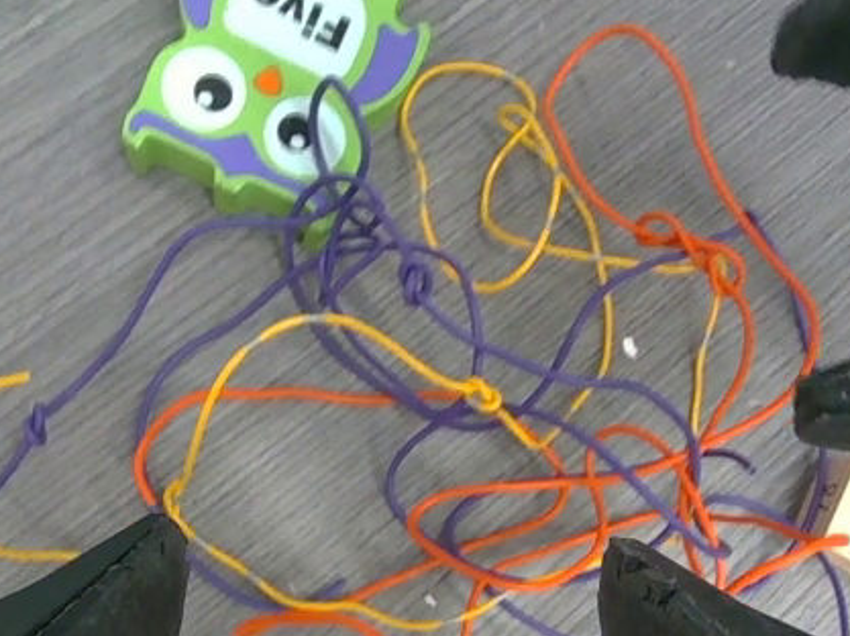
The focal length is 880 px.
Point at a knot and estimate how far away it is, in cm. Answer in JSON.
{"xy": [37, 410], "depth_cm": 18.8}
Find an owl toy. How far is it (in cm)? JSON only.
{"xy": [284, 11], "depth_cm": 18.8}
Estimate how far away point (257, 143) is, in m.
0.186
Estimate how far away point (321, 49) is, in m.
0.190
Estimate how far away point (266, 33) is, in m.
0.187
